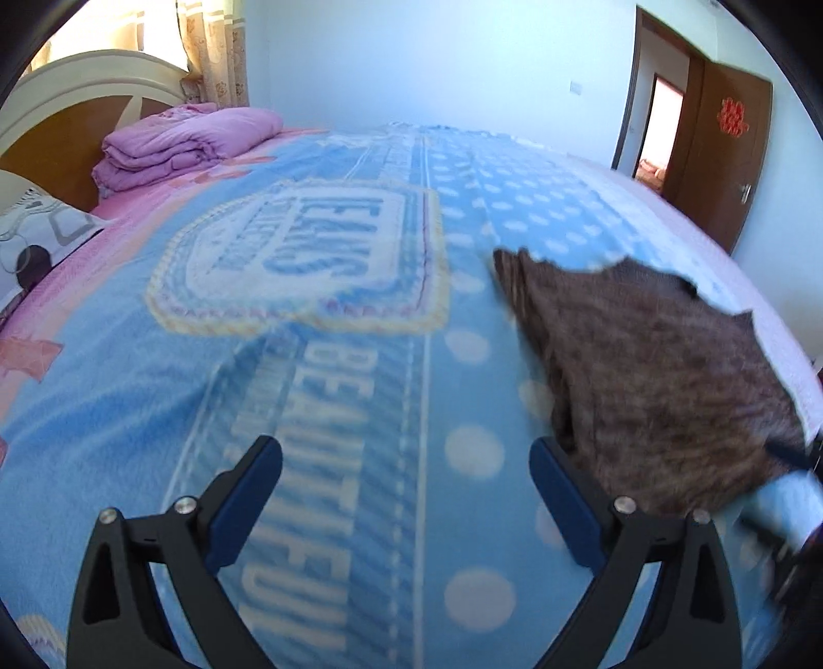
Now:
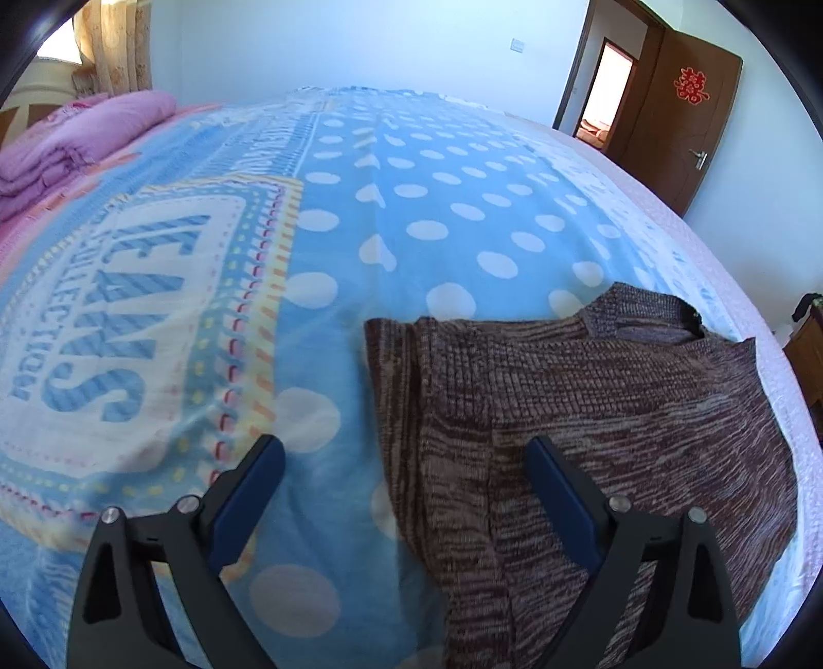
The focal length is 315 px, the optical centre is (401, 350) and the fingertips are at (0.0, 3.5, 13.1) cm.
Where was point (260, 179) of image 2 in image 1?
[407, 186]
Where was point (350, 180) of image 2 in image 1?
[465, 195]
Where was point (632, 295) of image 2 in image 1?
[642, 268]
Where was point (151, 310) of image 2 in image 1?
[357, 237]
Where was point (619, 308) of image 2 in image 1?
[632, 272]
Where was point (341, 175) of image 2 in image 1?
[458, 191]
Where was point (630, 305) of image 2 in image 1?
[641, 273]
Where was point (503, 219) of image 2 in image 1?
[561, 226]
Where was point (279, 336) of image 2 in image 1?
[448, 253]
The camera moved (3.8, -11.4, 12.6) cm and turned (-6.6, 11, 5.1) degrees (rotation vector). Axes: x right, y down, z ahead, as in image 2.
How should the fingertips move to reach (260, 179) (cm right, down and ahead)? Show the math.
Same point in image 1: (407, 186)
Lens distortion: too large to triangulate
Depth by eye ≈ 23.3 cm
Right of the camera ≈ -12.8 cm
Down from the camera ≈ -15.5 cm
Offset = (right, down, depth) − fingertips = (-12.8, -15.5, 23.3) − (0.0, 3.5, 13.1) = (-12.8, -19.0, 10.2) cm
Is that point where the fingertips would close? no
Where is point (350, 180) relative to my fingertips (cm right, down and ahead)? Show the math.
Same point in image 1: (465, 195)
Lens distortion: too large to triangulate
Depth by eye ≈ 25.0 cm
Right of the camera ≈ -4.6 cm
Down from the camera ≈ -15.2 cm
Offset = (right, down, depth) − fingertips = (-4.6, -15.2, 25.0) − (0.0, 3.5, 13.1) = (-4.6, -18.7, 11.9) cm
Is that point where the fingertips would close? no
